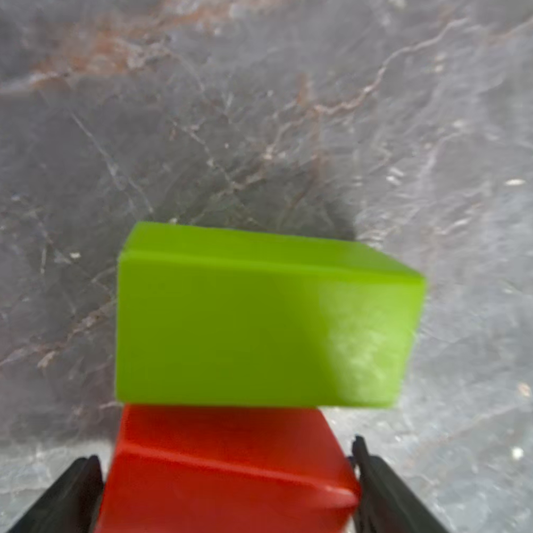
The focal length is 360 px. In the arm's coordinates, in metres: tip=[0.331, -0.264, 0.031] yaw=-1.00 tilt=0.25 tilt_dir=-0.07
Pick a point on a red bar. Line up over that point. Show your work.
Red bar: at (219, 501)
Spot straight below the gripper: (220, 482)
Error right in the picture ≈ -0.002 m
Error up in the picture ≈ 0.011 m, ignoring height (the point only appears below the landing spot because of the viewpoint)
Picture right, in the arm's axes = (cos(yaw), sin(yaw)) = (cos(-1.00), sin(-1.00)) = (0.540, -0.841)
Picture up, in the arm's axes = (-sin(yaw), cos(yaw)) = (0.841, 0.540)
Move = error right × picture right + error up × picture up = -0.002 × (0.540, -0.841) + 0.011 × (0.841, 0.540) = (0.008, 0.008) m
New position = tip + move = (0.331, -0.264) + (0.008, 0.008) = (0.339, -0.256) m
Distance to move = √(0.008² + 0.008²) = 0.011 m
Lined up before the move (within 0.02 m)? 0.011 < 0.02, so yes
